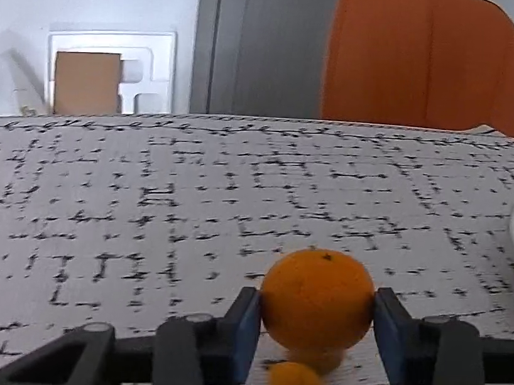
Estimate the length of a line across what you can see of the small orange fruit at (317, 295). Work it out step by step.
True size ≈ 3.1 cm
Edge pixels: (317, 249), (317, 350)
Size in pixels = 350 − 249 = 101 px
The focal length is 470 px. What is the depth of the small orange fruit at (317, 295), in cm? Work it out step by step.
Distance = focal length × true size ÷ size in pixels = 470 × 3.1 ÷ 101 = 14.4 cm
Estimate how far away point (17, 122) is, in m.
0.38
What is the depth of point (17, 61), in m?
1.38
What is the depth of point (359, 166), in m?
0.41
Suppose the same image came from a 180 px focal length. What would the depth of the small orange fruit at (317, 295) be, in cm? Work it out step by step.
Distance = focal length × true size ÷ size in pixels = 180 × 3.1 ÷ 101 = 5.5 cm
